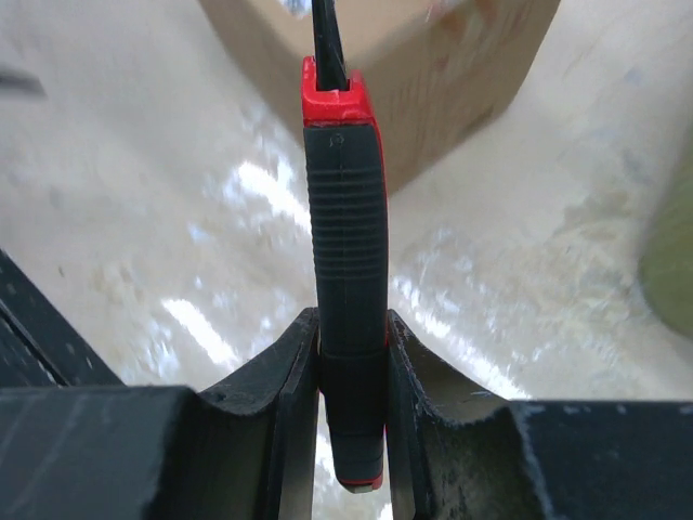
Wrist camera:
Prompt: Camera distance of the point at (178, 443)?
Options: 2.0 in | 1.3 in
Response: 1.3 in

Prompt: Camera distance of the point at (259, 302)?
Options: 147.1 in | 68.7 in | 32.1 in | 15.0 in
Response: 15.0 in

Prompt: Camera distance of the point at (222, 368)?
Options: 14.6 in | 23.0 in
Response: 14.6 in

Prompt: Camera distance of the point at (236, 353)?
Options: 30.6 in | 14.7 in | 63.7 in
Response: 14.7 in

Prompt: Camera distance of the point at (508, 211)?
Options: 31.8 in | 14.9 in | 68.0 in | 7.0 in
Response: 14.9 in

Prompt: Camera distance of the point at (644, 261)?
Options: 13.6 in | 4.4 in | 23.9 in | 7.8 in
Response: 13.6 in

